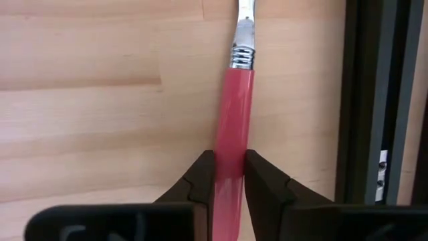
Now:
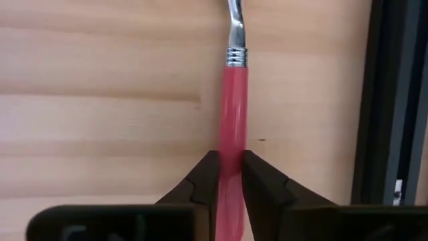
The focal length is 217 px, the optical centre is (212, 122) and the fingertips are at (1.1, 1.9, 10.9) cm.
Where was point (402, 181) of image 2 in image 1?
[387, 151]
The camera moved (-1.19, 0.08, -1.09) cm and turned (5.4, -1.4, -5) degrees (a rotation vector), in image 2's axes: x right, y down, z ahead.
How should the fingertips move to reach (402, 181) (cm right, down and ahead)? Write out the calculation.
Match in image 1: (387, 151)
Lens distortion: small
Corrected for the turn = (387, 151) rotated by (-5.4, 1.4, 5) degrees = (395, 189)
Parallax in y = 189 - 181 = 8 px, too small to triangulate
Depth by eye ≈ 11.7 cm
Right of the camera ≈ 10.4 cm
Down from the camera ≈ 3.2 cm
From the fingertips = (right, down, depth) - fingertips = (10.4, 3.2, 11.7) - (1.1, 1.9, 10.9) = (9.3, 1.3, 0.8) cm
If I closed now, would that point be between the fingertips? no
